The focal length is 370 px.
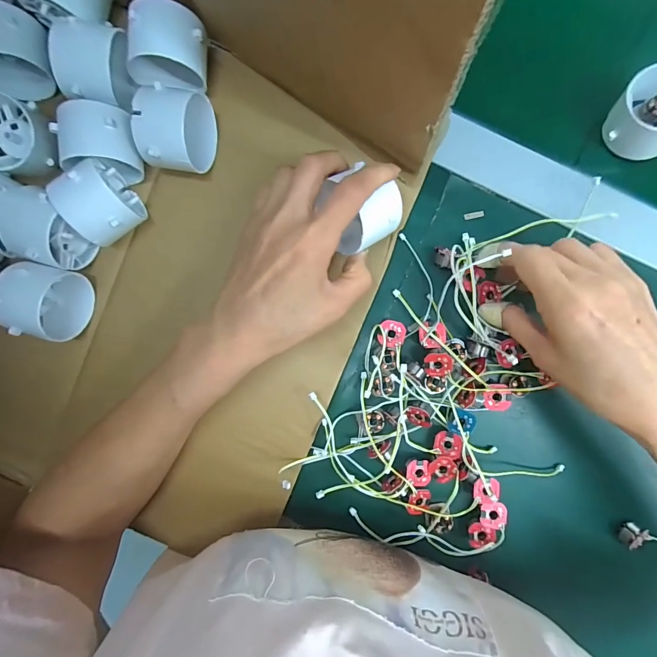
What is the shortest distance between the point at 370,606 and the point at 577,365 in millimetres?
167

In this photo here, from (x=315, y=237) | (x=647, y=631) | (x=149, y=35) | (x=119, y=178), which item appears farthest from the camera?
(x=647, y=631)

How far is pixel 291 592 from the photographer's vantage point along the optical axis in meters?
0.186

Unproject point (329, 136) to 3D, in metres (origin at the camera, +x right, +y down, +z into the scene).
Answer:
(0.001, -0.141, 0.274)

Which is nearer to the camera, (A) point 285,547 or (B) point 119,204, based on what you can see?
(A) point 285,547

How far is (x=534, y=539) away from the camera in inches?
11.70

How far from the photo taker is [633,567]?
0.298 meters

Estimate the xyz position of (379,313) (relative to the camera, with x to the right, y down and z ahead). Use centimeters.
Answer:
(3.8, -1.2, 28.1)

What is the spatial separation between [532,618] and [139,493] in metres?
0.247

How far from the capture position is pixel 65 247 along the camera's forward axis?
0.832 ft

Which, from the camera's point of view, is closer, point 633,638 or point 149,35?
point 149,35

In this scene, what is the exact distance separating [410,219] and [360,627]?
24.8cm

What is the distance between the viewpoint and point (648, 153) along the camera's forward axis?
0.271 m

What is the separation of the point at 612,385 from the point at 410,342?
0.417 ft

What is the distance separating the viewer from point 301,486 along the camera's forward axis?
28.7cm

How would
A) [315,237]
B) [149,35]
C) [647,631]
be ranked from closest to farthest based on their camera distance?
1. [315,237]
2. [149,35]
3. [647,631]

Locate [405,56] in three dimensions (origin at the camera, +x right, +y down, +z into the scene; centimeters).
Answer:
(7.1, -25.1, 34.4)

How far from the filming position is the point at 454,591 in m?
0.211

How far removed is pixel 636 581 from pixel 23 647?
0.409 m

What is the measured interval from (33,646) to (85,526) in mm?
67

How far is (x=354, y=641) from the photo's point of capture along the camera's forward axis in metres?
0.159

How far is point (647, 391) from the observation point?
19.2cm

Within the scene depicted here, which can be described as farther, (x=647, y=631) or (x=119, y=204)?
(x=647, y=631)
